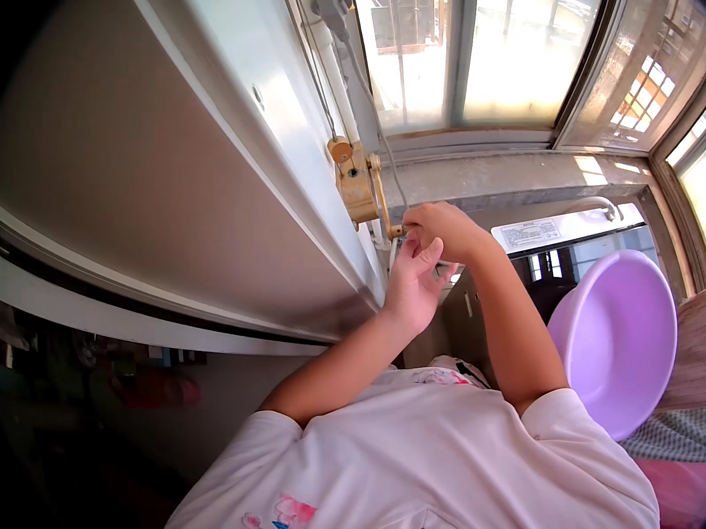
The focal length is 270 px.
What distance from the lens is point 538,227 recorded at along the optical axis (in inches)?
19.98

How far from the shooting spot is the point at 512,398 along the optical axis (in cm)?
24.6

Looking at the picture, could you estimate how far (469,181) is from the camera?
0.608 m

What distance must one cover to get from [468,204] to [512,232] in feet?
0.514

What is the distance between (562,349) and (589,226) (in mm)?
419

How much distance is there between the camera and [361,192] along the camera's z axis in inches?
12.06

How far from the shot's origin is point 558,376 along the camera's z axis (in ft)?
0.723

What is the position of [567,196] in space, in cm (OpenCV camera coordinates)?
(65.2, -21.2, 62.0)

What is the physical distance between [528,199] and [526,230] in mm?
193

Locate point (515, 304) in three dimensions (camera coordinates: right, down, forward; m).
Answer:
(0.173, 0.043, 0.252)

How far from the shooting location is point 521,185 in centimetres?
58.9

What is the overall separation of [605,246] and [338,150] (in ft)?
4.870

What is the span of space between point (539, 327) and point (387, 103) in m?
0.722

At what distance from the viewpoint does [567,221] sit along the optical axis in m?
0.501

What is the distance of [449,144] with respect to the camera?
23.28 inches

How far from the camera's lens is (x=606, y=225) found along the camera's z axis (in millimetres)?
481

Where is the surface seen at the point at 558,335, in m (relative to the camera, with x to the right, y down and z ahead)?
(0.302, 0.108, 0.307)
